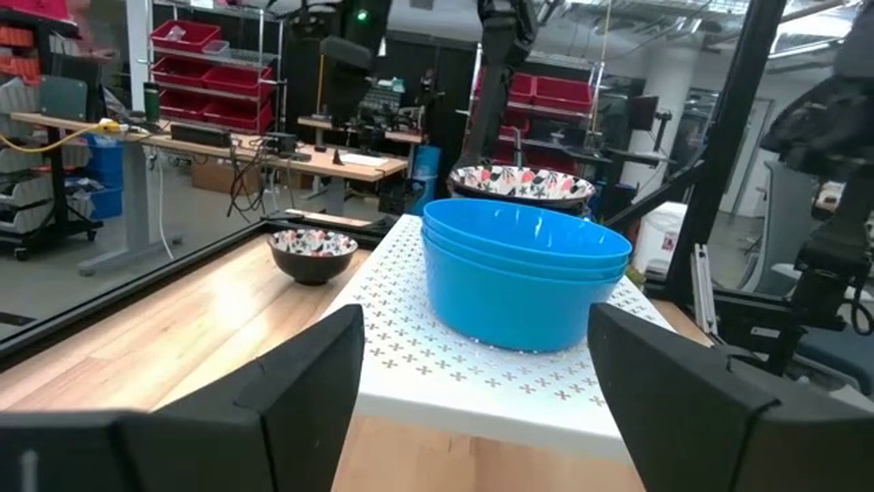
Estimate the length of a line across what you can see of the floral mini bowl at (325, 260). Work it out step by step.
Physical size ≈ 9.9 cm
Edges: (273, 256), (351, 256)
Apparent size = 351 - 273 = 78 px
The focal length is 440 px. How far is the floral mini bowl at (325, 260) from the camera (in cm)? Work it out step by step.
Distance from the camera = focal length * physical size / apparent size = 440 * 9.9 / 78 = 55.8 cm
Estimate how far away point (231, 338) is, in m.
0.45
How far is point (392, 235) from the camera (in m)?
0.40
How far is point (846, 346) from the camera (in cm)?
150.1
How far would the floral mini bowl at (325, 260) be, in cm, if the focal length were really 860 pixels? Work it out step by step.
Distance from the camera = focal length * physical size / apparent size = 860 * 9.9 / 78 = 109.2 cm
